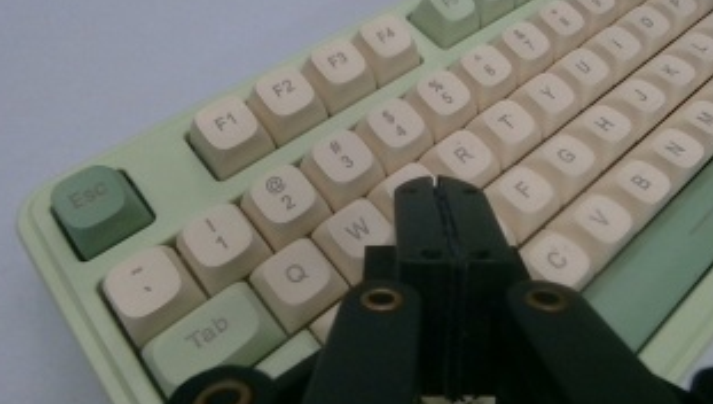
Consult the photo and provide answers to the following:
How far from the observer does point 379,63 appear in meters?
0.153

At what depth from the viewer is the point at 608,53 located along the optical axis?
0.161 metres

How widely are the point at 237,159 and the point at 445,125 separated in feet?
0.197

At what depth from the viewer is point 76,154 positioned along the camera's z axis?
179 mm

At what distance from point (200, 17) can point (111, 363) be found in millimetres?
158

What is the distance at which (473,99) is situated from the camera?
0.149m

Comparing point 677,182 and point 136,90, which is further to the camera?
point 136,90

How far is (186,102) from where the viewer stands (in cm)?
19.3

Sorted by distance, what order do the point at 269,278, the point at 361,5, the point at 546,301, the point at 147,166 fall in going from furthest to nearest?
the point at 361,5, the point at 147,166, the point at 269,278, the point at 546,301

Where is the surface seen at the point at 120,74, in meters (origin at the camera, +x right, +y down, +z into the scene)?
(-0.093, -0.051, 0.201)

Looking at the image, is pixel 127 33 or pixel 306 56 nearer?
pixel 306 56

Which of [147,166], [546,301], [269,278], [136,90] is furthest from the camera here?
[136,90]

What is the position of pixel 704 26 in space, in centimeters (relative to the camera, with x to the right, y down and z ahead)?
(12.7, -6.4, 17.2)

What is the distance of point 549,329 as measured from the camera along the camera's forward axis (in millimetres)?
61

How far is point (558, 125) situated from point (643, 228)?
0.128ft

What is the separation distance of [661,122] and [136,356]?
0.541 ft

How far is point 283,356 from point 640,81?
138 millimetres

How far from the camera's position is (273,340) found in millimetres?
115

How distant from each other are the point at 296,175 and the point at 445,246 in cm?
6.2

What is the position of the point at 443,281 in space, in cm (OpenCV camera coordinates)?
(1.3, 1.2, 7.4)

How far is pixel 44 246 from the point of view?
127 millimetres

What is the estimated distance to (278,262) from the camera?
0.397 feet
